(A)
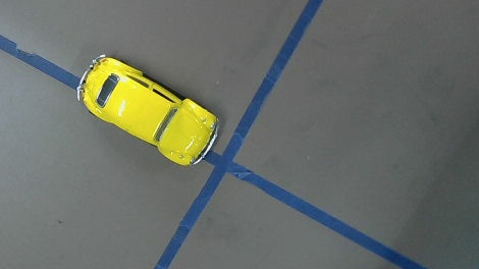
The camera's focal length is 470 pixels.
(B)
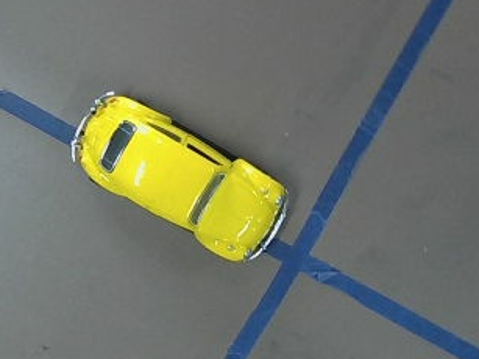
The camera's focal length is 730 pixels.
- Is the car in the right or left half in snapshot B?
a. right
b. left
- b
